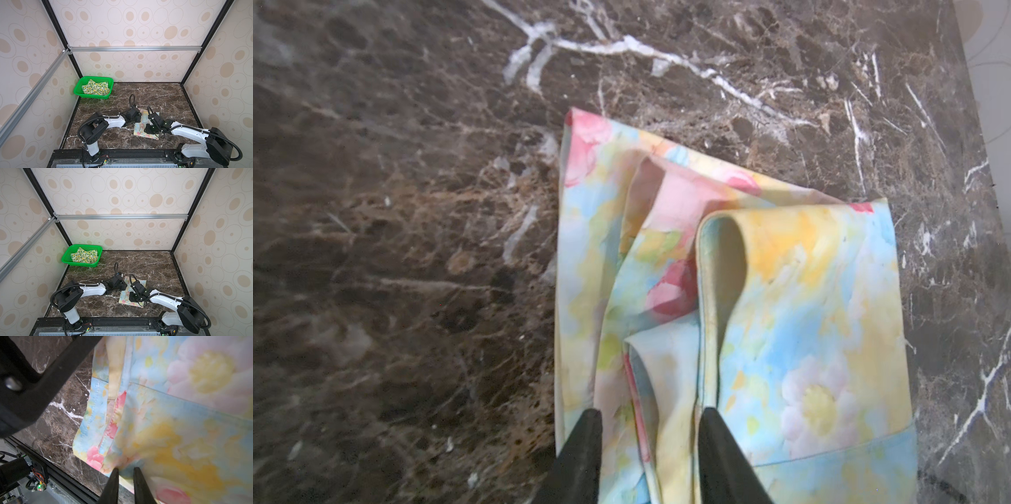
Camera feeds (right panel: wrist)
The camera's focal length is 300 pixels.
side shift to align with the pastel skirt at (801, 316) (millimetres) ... 70 to the right
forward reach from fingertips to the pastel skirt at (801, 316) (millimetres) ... 48
